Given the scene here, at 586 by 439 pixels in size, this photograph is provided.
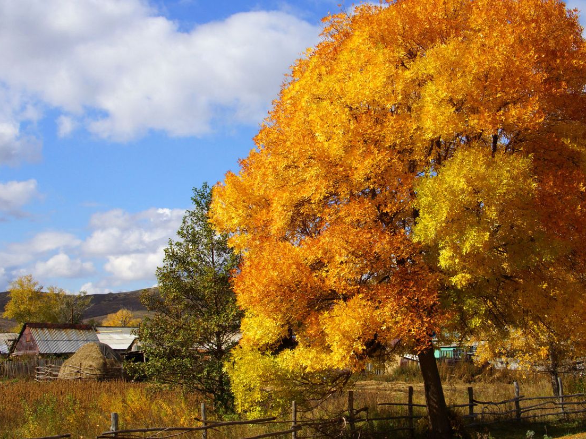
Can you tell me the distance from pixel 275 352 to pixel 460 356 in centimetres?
3115

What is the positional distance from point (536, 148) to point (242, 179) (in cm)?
842

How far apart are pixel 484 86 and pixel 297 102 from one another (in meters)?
5.14

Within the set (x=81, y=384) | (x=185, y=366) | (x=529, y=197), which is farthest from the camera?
(x=81, y=384)

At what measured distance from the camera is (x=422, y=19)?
14490 mm

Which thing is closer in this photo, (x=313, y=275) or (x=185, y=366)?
(x=313, y=275)

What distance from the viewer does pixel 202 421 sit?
15086 mm

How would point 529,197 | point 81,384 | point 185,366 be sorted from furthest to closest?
point 81,384, point 185,366, point 529,197

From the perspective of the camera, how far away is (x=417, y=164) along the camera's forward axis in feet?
46.8

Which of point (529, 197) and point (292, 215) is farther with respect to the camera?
point (292, 215)

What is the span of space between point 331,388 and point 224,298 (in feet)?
18.6

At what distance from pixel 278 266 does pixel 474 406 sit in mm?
12835

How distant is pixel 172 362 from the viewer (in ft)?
61.1

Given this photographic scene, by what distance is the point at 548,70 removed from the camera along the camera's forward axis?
14.0 metres

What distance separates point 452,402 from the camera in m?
22.8

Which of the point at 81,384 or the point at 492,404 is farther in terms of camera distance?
the point at 81,384

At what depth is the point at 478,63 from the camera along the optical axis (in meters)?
12.5

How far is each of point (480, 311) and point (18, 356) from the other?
45151mm

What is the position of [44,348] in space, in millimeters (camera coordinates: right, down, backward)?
(-22936, 11917, -50629)

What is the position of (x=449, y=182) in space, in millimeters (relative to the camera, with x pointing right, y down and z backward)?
(3334, -781, -11600)

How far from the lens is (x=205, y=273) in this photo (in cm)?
1977

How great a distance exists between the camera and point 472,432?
58.3 feet

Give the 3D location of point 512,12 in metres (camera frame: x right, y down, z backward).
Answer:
(5.81, -5.48, -14.37)
